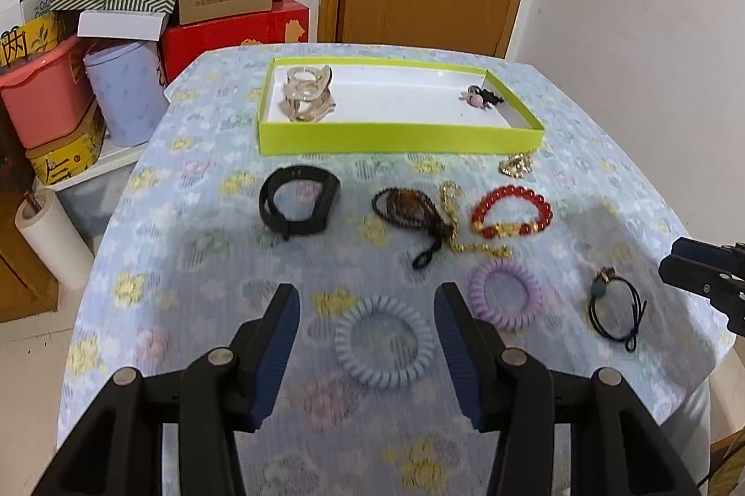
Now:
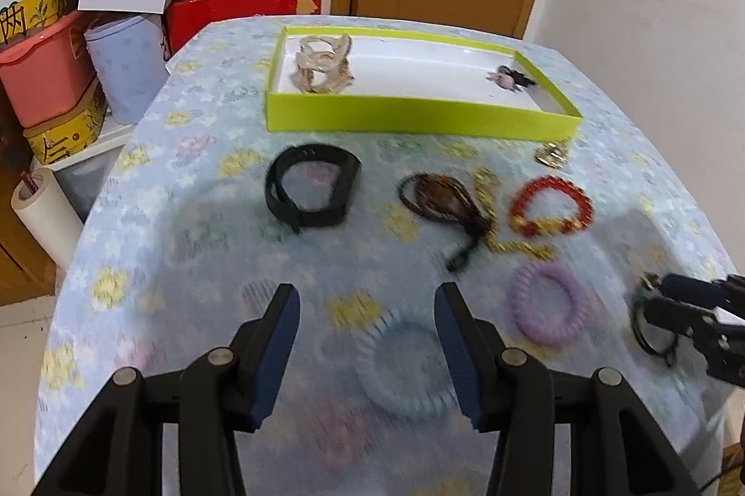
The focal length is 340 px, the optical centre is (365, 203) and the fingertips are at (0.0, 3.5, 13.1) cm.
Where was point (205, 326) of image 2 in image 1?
[213, 318]
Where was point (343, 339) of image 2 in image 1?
[325, 324]
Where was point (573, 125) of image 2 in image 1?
[537, 138]
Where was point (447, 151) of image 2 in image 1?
[417, 168]
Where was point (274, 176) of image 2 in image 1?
[267, 194]
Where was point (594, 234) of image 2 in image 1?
[554, 234]
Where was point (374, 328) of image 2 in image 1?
[351, 315]
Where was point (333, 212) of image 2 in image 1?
[316, 222]
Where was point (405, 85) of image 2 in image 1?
[382, 109]
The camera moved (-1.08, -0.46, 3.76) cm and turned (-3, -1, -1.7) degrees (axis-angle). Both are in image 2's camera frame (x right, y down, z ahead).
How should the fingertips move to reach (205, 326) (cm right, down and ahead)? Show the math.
In image 1: (213, 318)
Lens distortion: large, but it mostly cancels out here
With the camera's turn undone = (213, 318) rotated by (3, 1, 1.7) degrees = (219, 293)
Parallax in y = 293 - 326 = -33 px
Pixels from centre = 293 - 203 = 90 px
Depth = (focal length * move down - pixels from centre * move ahead) / parallax = (340 * (-0.46) - 90 * 3.76) / (-33) = (-156.4 - 338.4) / (-33) = -494.8 / (-33) = 15.0 cm
Right of the camera ≈ -8.1 cm
Down from the camera ≈ 6.2 cm
From the fingertips = (right, down, depth) - fingertips = (-8.1, 6.2, 15.0) - (0.0, 3.5, 13.1) = (-8.1, 2.7, 1.9) cm
Between the fingers? no
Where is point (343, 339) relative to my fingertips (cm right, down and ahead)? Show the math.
In image 1: (325, 324)
Lens distortion: small
With the camera's turn undone = (325, 324) rotated by (3, 1, 1.7) degrees = (328, 303)
Parallax in y = 303 - 339 = -36 px
Pixels from centre = 303 - 203 = 100 px
Depth = (focal length * move down - pixels from centre * move ahead) / parallax = (340 * (-0.46) - 100 * 3.76) / (-36) = (-156.4 - 376) / (-36) = -532.4 / (-36) = 14.8 cm
Right of the camera ≈ -1.0 cm
Down from the camera ≈ 6.3 cm
From the fingertips = (right, down, depth) - fingertips = (-1.0, 6.3, 14.8) - (0.0, 3.5, 13.1) = (-1.0, 2.8, 1.7) cm
Between the fingers? no
